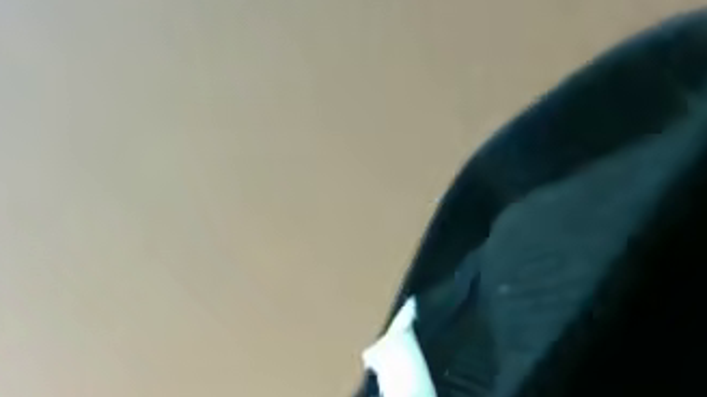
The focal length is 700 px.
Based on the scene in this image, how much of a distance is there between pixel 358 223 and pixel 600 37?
174mm

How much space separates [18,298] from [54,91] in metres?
0.20

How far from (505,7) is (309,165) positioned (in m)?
0.14

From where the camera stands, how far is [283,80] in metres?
0.37

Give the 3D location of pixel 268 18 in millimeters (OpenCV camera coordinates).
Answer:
(-40, -88, 348)

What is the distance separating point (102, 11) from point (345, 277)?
0.20 meters

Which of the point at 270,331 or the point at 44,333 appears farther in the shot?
the point at 44,333

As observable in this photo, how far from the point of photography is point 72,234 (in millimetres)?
488

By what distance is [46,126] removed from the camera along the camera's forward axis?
43.7cm

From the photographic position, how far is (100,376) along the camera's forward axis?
576 millimetres

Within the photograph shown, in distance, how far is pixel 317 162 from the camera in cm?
39.1

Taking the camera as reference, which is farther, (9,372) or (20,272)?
(9,372)

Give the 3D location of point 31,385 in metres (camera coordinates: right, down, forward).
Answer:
(-0.258, 0.151, 0.612)

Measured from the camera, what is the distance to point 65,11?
0.38m

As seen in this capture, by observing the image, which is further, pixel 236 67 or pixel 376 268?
pixel 376 268

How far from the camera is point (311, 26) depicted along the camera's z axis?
34.3 cm

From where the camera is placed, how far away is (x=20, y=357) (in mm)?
593

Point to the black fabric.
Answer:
[671, 331]
